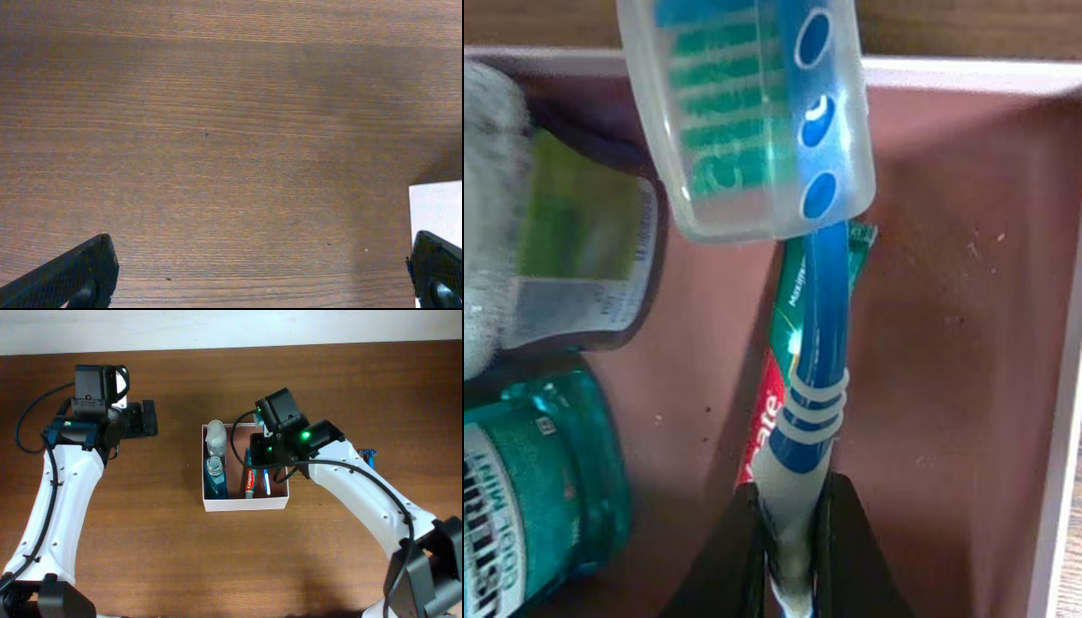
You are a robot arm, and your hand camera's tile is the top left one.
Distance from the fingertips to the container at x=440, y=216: 21 cm.
